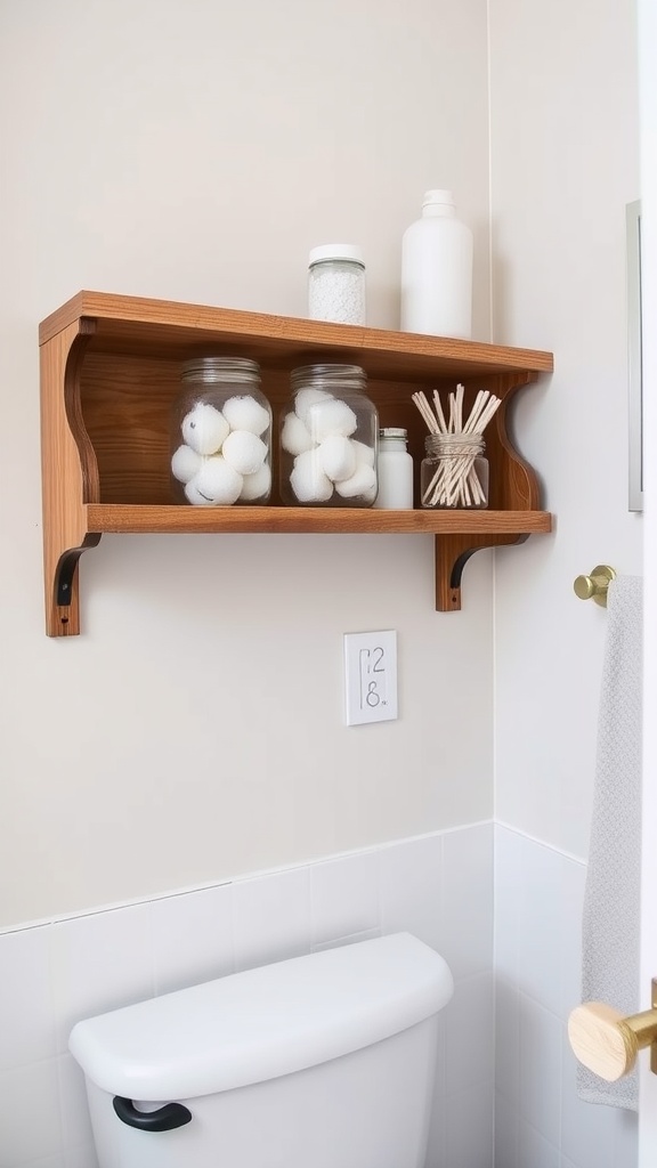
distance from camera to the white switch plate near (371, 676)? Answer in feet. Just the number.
5.6
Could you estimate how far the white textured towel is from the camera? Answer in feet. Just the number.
5.0
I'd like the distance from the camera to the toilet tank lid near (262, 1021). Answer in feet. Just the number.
4.8
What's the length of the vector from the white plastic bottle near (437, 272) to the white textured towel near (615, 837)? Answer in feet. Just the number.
2.3
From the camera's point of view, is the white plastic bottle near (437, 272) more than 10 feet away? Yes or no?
No
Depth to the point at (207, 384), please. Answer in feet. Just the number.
4.7
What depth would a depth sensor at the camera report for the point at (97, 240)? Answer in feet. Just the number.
4.9
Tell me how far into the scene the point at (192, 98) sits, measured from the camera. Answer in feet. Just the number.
5.1
